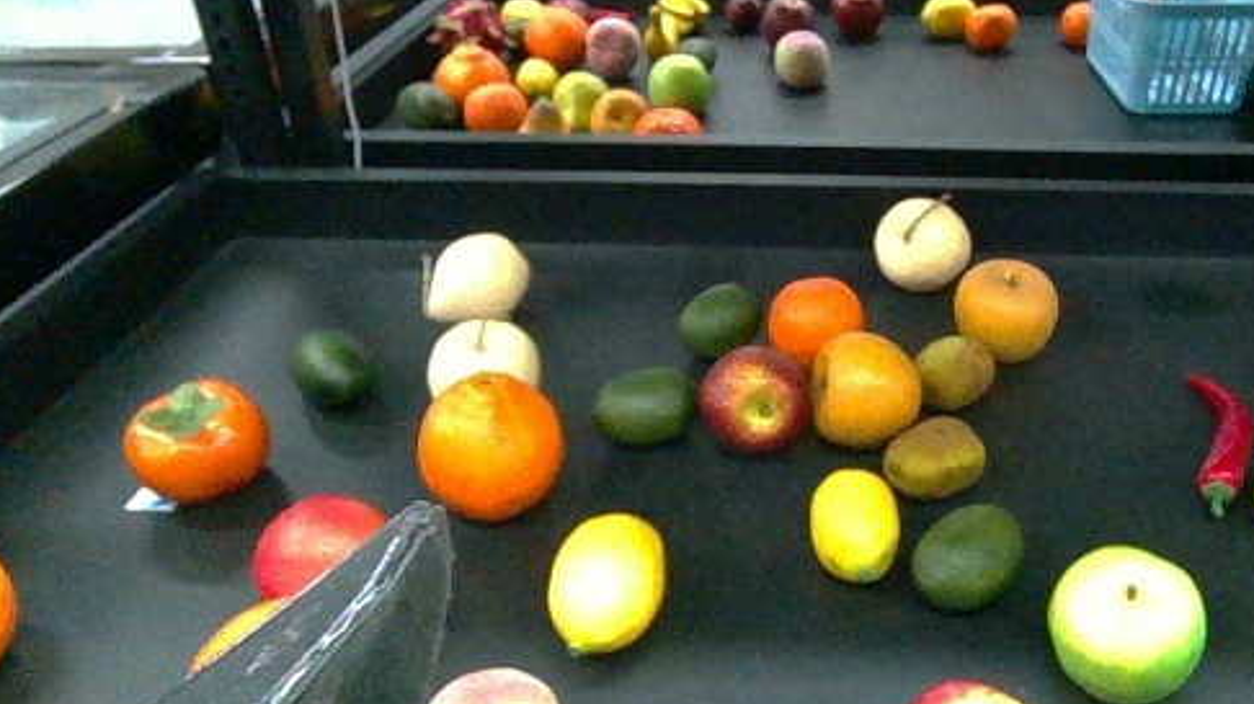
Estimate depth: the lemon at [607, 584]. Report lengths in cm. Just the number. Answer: 60.0
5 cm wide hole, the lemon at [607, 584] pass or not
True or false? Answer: false
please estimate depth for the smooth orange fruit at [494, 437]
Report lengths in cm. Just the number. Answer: 67.5
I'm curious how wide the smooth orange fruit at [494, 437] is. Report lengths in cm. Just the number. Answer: 9.6
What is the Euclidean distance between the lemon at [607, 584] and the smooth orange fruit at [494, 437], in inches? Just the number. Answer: 5.4
